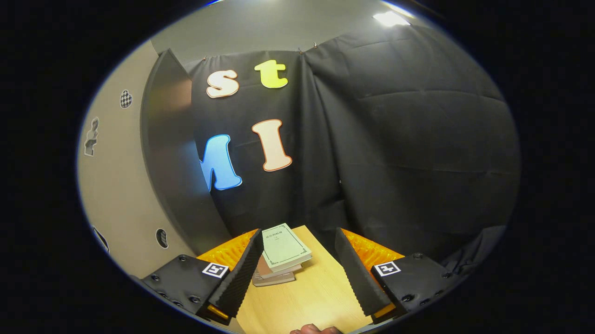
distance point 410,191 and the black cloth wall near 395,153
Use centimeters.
They're about 19.4cm apart.
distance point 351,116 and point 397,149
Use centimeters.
They're about 28.3cm apart.
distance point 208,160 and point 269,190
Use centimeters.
They're about 37.5cm apart.
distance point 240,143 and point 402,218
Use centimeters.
They're about 88.1cm apart.
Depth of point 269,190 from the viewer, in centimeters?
Estimated at 79.7cm.
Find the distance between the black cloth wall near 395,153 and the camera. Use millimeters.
Roughly 516mm.
